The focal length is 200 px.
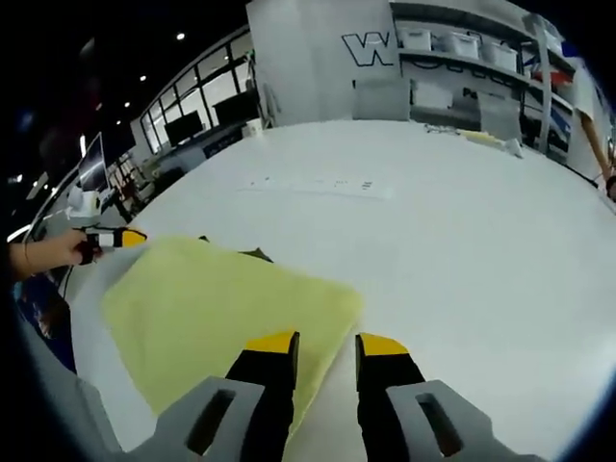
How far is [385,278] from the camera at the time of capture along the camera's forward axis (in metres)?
0.186

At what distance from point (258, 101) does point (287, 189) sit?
2.330 m

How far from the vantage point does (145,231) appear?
378 millimetres

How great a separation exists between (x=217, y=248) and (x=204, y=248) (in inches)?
0.93

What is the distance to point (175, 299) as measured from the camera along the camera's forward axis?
198 mm

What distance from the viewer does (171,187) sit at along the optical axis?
58.9 cm

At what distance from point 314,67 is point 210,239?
2.468m

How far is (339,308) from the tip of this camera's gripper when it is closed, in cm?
3.8

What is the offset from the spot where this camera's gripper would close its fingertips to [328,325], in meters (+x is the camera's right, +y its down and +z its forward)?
(-0.003, 0.014, 0.026)

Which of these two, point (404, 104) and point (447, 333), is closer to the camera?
point (447, 333)

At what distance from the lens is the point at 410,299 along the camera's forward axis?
0.164m

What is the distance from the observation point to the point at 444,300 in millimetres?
154

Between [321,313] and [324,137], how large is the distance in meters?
0.570

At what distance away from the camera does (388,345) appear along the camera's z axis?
0.278 ft

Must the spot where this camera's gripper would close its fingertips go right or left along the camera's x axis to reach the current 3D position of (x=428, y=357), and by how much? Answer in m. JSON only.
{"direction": "right", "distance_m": 0.075}

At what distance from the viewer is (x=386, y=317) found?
158mm

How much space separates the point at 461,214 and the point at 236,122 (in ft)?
8.685

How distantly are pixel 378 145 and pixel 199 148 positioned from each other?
6.741 ft

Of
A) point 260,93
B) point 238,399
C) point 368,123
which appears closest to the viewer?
point 238,399

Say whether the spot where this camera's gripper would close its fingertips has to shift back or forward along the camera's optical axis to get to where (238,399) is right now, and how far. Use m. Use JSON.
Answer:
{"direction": "back", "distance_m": 0.080}

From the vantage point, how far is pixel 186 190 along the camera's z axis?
50.3 centimetres

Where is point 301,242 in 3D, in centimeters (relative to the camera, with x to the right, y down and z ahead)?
(-2.0, 0.2, 24.4)

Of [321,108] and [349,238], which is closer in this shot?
[349,238]

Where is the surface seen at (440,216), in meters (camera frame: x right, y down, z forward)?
(0.162, -0.032, 0.235)

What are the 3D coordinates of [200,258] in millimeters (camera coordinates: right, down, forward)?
(-162, 25, 247)

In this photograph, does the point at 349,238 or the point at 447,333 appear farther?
the point at 349,238

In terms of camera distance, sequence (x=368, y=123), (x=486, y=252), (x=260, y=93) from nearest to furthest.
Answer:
(x=486, y=252)
(x=368, y=123)
(x=260, y=93)
